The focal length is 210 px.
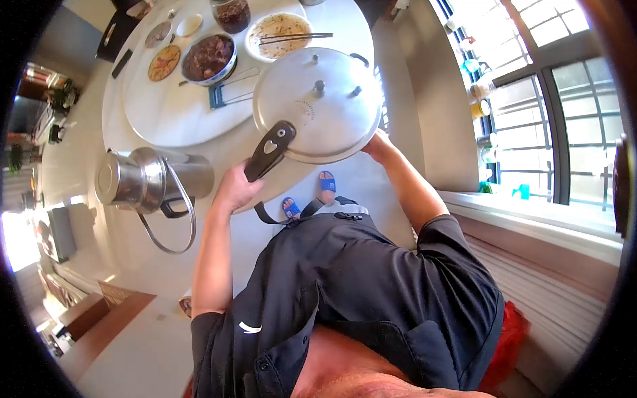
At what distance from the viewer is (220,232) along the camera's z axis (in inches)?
13.95

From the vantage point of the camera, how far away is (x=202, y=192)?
0.563m

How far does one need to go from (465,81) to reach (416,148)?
2.445 ft

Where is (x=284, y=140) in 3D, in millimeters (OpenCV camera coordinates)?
(-68, -116, 393)

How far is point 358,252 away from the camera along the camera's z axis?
0.284 m

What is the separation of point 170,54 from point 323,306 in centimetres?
91.8

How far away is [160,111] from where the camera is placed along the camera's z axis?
536mm

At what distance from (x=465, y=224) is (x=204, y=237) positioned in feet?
3.227

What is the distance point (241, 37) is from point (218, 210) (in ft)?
1.996

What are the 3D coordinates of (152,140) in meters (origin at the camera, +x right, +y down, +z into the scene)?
(-0.626, -0.208, 0.563)

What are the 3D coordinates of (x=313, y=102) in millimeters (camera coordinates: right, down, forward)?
(-10, -195, 382)

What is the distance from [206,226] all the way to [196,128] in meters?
0.390

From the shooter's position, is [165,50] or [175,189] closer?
[175,189]

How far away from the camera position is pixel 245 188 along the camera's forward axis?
1.260ft

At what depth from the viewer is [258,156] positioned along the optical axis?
0.401 meters

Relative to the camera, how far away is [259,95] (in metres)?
0.389

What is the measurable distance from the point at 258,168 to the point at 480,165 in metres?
1.121

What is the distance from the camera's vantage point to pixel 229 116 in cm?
56.3

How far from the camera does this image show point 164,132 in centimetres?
55.4
